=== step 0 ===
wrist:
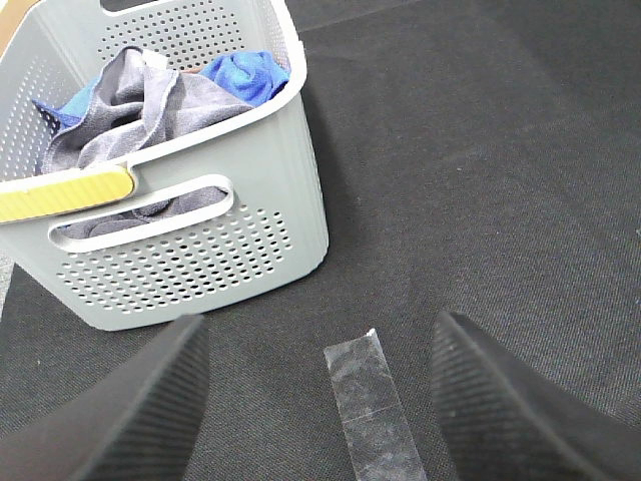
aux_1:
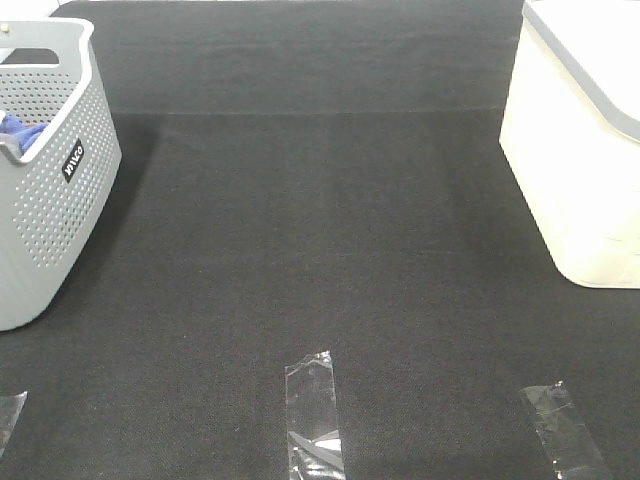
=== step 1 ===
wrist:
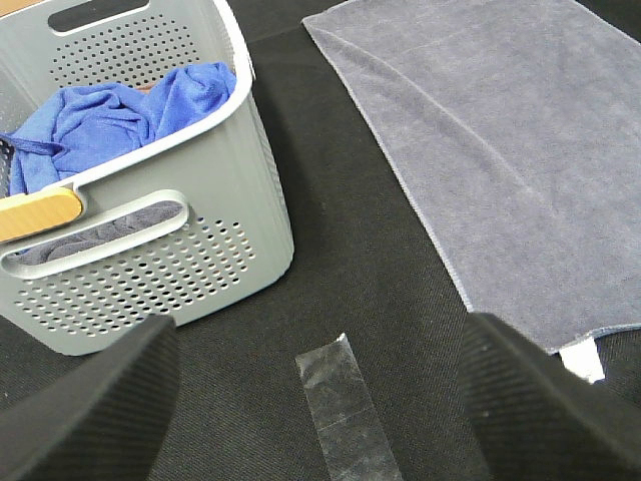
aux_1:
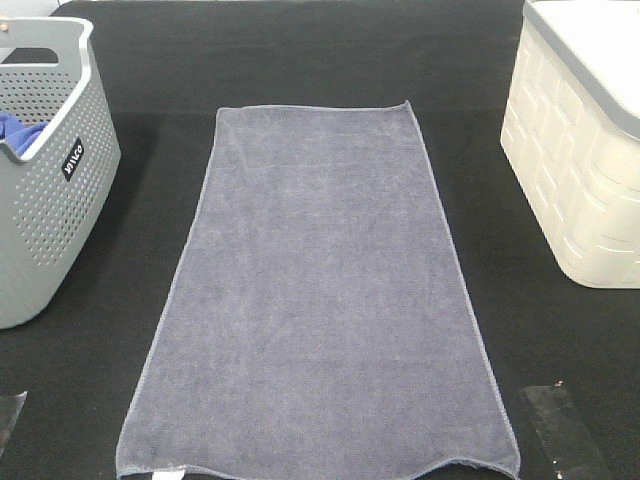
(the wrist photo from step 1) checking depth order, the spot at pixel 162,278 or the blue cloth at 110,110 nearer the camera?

The spot at pixel 162,278, I think.

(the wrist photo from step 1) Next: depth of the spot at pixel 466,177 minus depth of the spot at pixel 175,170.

Depth difference is 17.4 cm.

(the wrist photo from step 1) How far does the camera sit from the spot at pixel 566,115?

Approximately 51.5 cm.

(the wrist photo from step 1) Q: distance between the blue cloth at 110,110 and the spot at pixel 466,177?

Around 38.9 cm, point to point.

